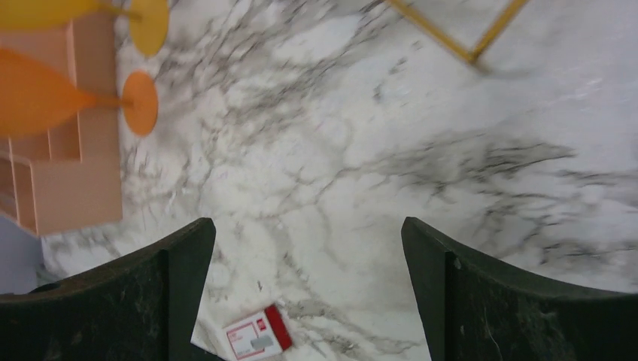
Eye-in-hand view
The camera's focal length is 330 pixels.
Prompt: Need depth of pixel (530,25) from the camera. Report lengths in cm.
Response: About 16.2 centimetres

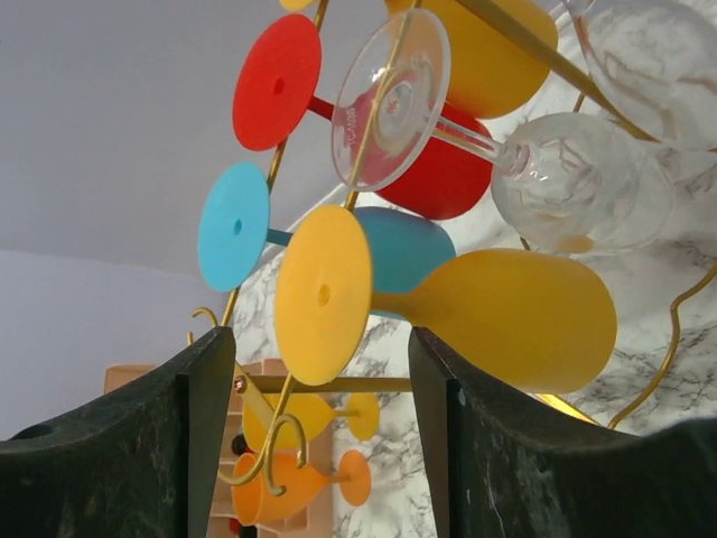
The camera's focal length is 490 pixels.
Prompt: Need depth of pixel (66,439) from the camera. Report lengths in cm.
Response: About 6.3 centimetres

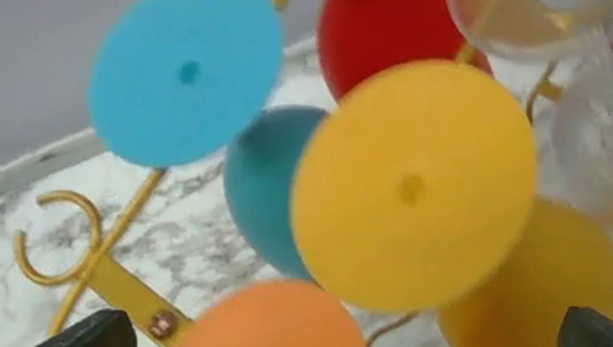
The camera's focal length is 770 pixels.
Prompt: Need depth of pixel (557,30) from the camera. Report lengths in cm.
Response: About 21.3 centimetres

